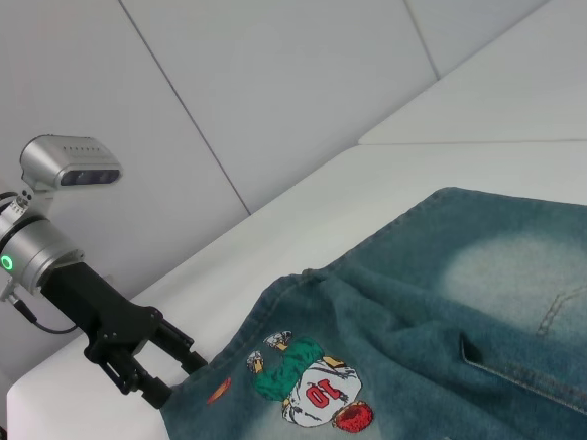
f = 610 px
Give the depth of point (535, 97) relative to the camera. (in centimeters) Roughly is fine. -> 73 cm
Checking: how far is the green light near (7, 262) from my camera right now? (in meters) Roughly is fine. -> 0.54 m
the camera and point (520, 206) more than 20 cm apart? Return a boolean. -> true
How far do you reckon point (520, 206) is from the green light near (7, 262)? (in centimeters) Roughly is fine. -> 45 cm
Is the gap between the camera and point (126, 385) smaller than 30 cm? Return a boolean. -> false
